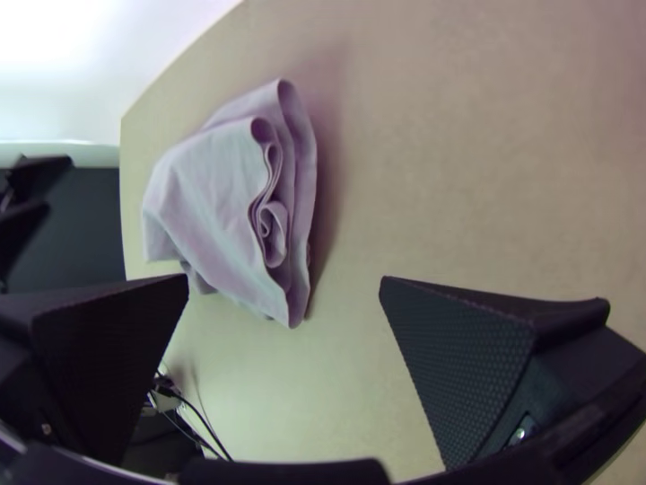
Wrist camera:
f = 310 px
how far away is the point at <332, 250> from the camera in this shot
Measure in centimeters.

26.3 cm.

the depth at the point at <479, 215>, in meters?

0.181 m.

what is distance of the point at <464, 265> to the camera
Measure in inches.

7.6 in.

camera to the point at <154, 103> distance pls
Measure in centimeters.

49.3 cm.

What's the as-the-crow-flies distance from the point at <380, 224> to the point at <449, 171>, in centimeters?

6.6 cm.

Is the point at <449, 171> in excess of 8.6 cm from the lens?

Yes.

